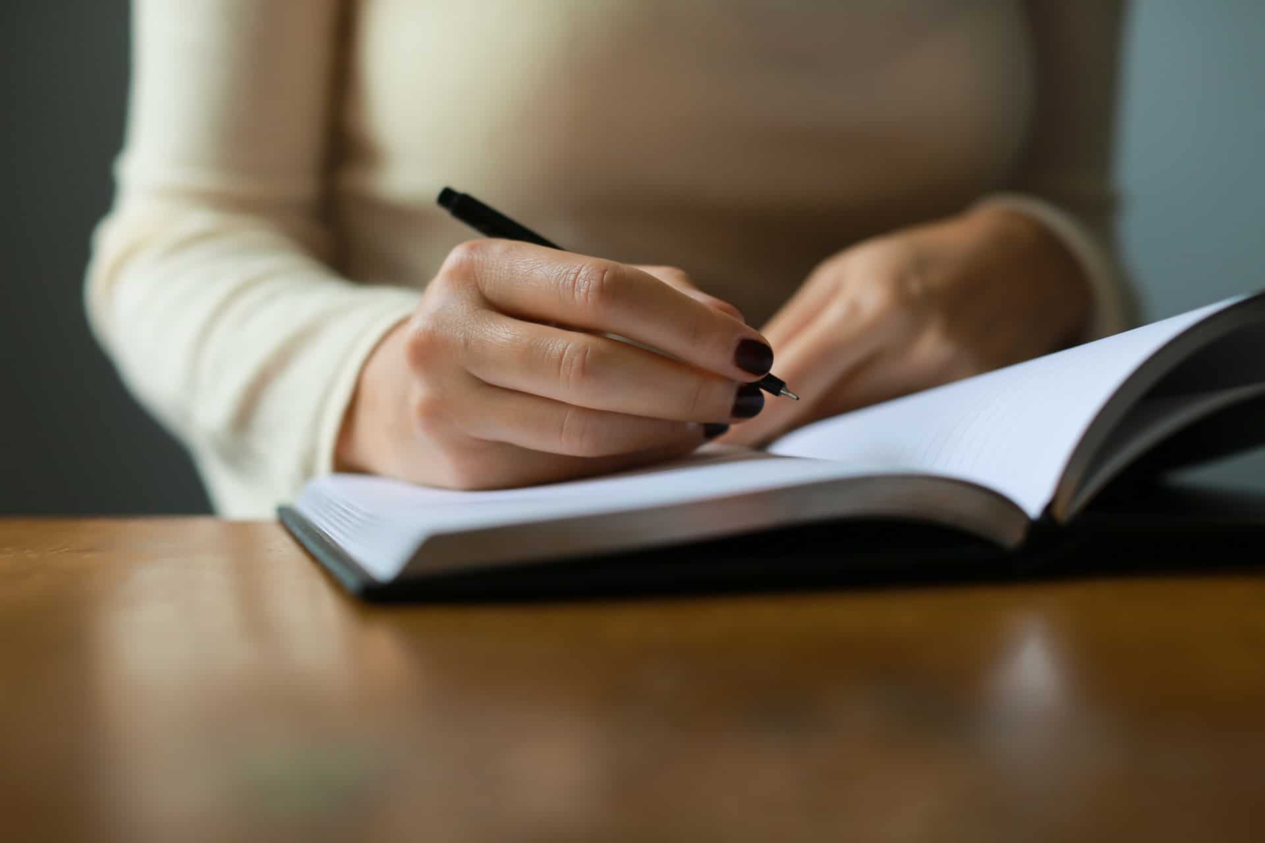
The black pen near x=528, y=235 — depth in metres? Around 0.368 meters
